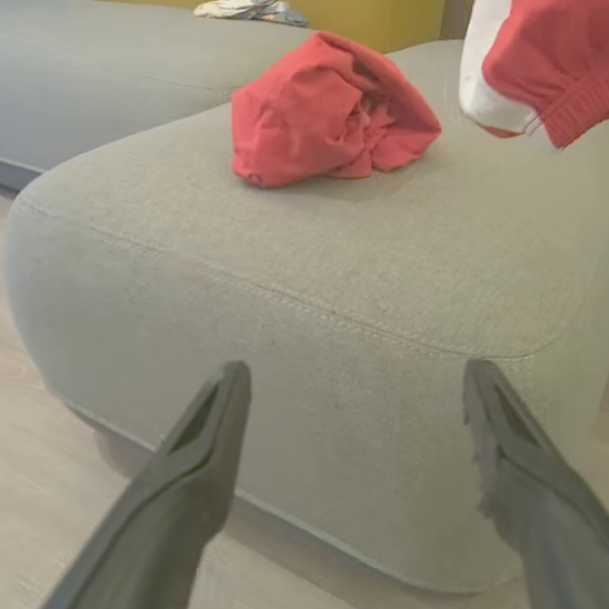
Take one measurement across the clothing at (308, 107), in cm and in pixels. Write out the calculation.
True span ~ 16.2 cm
Edge pixels: (233, 116), (422, 96)
Span in pixels = sqrt((422 - 233)**2 + (116 - 96)**2) = 190 px
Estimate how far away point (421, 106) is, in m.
0.47
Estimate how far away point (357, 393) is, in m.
0.37
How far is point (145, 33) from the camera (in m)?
1.03
